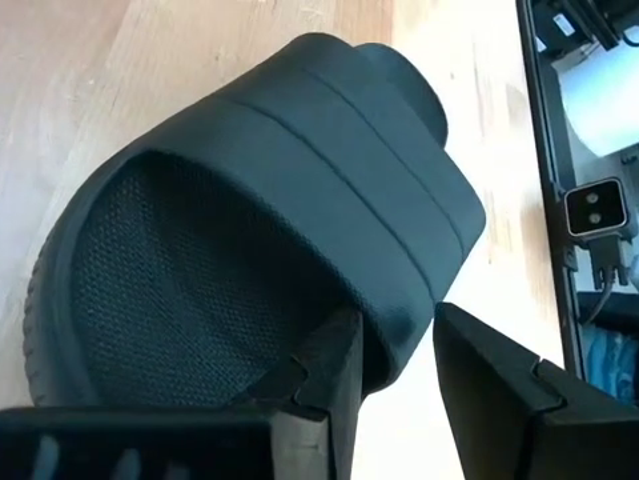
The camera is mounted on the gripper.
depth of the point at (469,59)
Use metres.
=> Approximately 0.351 m.
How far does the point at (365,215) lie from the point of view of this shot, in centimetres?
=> Approximately 10.9 cm.
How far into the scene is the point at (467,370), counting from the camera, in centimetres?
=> Approximately 7.5 cm.
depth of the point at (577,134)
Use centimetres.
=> Approximately 279.3 cm.
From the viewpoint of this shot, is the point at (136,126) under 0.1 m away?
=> No.
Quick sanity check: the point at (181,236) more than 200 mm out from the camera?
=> No.
